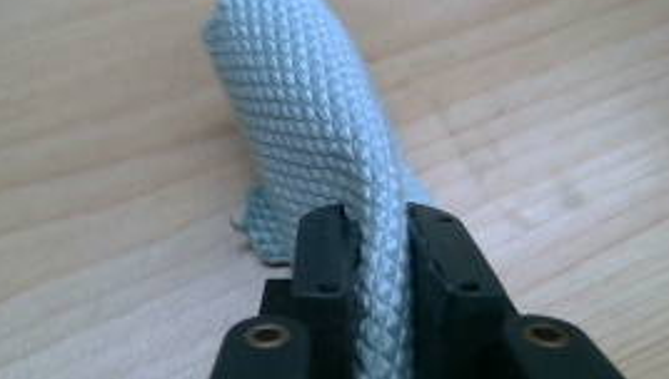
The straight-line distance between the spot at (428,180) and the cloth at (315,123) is 0.05 m.
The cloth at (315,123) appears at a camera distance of 0.10 m.
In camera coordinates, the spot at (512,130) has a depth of 0.15 m.
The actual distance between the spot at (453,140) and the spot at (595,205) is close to 0.04 m.
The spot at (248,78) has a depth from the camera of 0.11 m.
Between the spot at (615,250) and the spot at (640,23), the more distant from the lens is the spot at (640,23).
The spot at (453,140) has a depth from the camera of 0.15 m.
